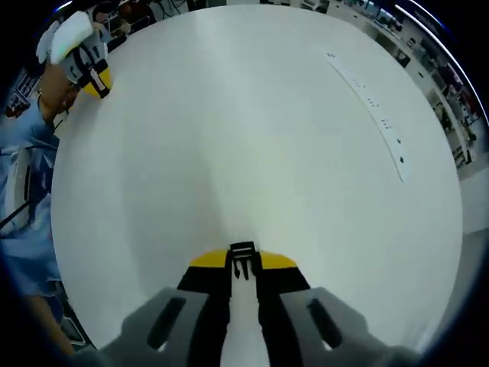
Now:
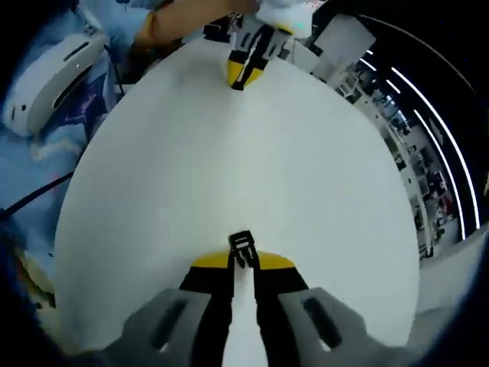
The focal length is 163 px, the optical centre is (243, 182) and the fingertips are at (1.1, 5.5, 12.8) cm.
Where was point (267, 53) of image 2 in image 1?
[96, 57]
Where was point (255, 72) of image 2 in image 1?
[103, 75]
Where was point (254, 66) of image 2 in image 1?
[99, 71]
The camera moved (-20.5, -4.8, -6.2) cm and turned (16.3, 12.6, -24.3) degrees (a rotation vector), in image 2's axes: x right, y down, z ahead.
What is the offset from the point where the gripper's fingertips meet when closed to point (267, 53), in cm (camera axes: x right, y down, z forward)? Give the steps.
Same point in image 1: (96, 57)
Lens distortion: too large to triangulate
Depth ≈ 19.4 cm
Right of the camera ≈ 3.8 cm
Down from the camera ≈ -20.3 cm
Offset = (right, down, depth) - fingertips = (3.8, -20.3, 19.4) - (1.1, 5.5, 12.8) = (2.7, -25.8, 6.6) cm
Would closing now pinch that exact spot? no
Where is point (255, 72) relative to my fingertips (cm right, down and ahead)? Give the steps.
Same point in image 1: (103, 75)
Lens distortion: too large to triangulate
Depth ≈ 22.3 cm
Right of the camera ≈ 2.0 cm
Down from the camera ≈ -18.2 cm
Offset = (right, down, depth) - fingertips = (2.0, -18.2, 22.3) - (1.1, 5.5, 12.8) = (0.9, -23.7, 9.5) cm
Would closing now pinch that exact spot? no
